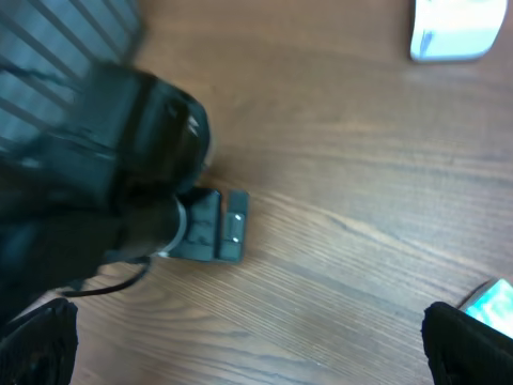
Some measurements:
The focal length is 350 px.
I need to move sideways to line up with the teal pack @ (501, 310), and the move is 22.8 cm to the right.
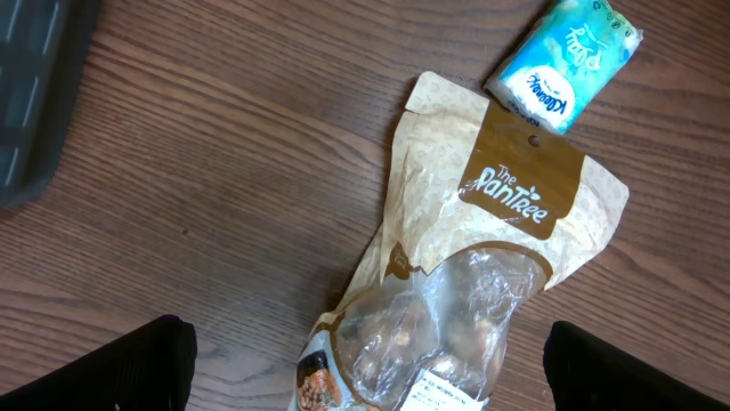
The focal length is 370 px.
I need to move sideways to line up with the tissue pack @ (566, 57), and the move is 11.3 cm to the right.
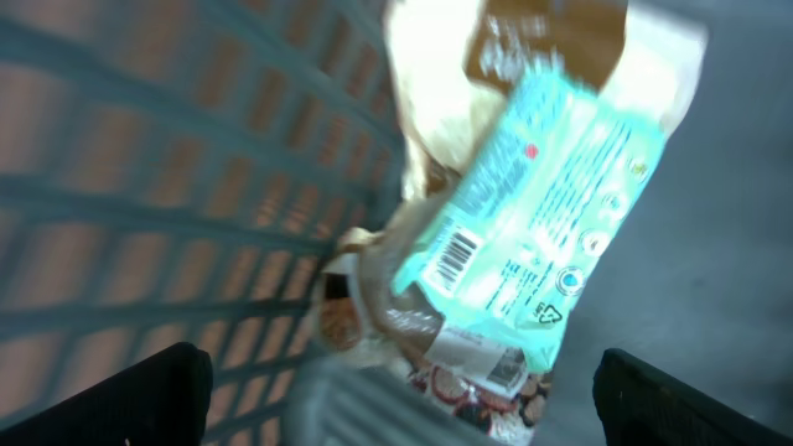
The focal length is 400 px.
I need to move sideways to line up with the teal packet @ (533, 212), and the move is 5.9 cm to the right.
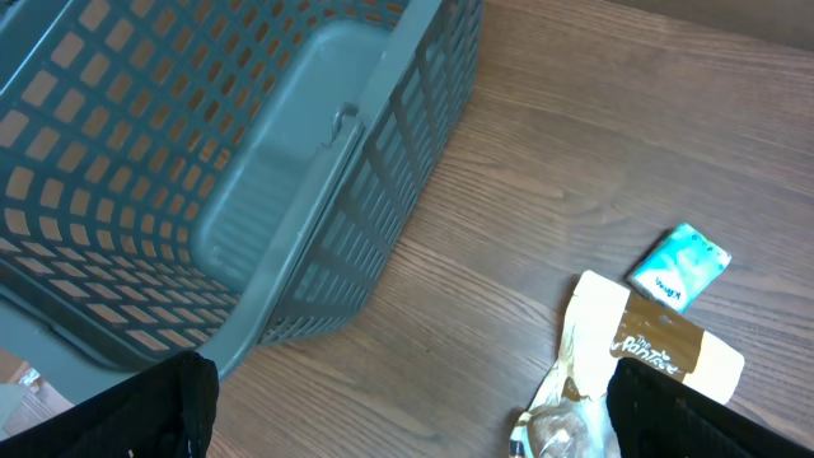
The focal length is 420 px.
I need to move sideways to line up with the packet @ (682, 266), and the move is 25.3 cm to the right.
